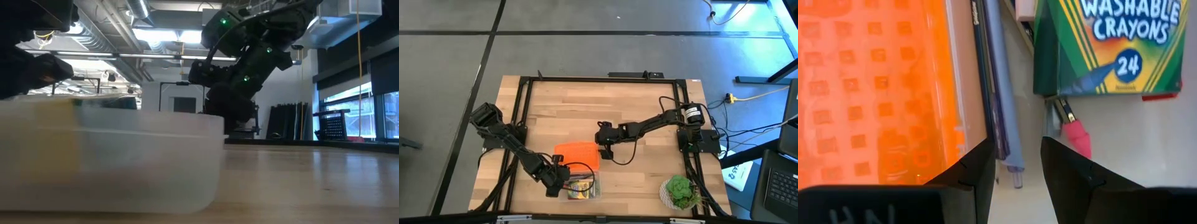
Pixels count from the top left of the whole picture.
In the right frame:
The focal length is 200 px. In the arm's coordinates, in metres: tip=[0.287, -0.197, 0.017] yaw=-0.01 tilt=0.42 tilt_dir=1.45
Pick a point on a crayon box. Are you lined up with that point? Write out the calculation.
Crayon box: at (1106, 46)
Where the gripper would land: (1014, 146)
Offset right in the picture ~ 0.043 m
Offset up in the picture ~ 0.052 m
Picture right, in the arm's axes = (cos(yaw), sin(yaw)) = (cos(-0.01), sin(-0.01)) = (1.000, -0.010)
Picture up, in the arm's axes = (-sin(yaw), cos(yaw)) = (0.010, 1.000)
Move = offset right * picture right + offset up * picture up = 0.043 * (1.000, -0.010) + 0.052 * (0.010, 1.000) = (0.044, 0.052) m
New position = tip + move = (0.287, -0.197) + (0.044, 0.052) = (0.331, -0.145) m
Distance to move = sqrt(0.044**2 + 0.052**2) = 0.068 m
Lined up (within 0.02 m)? 0.068 >= 0.02, so no
